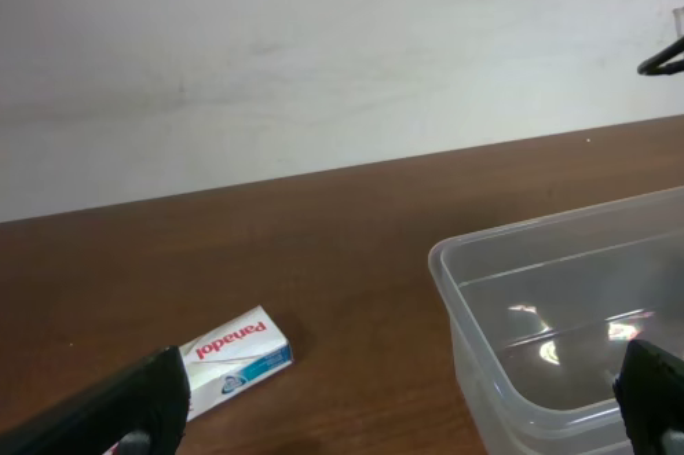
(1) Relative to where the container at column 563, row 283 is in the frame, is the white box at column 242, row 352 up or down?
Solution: down
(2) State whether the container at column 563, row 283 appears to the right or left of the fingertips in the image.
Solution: right
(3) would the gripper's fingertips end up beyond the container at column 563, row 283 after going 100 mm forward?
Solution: No
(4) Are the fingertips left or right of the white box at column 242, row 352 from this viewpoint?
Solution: right
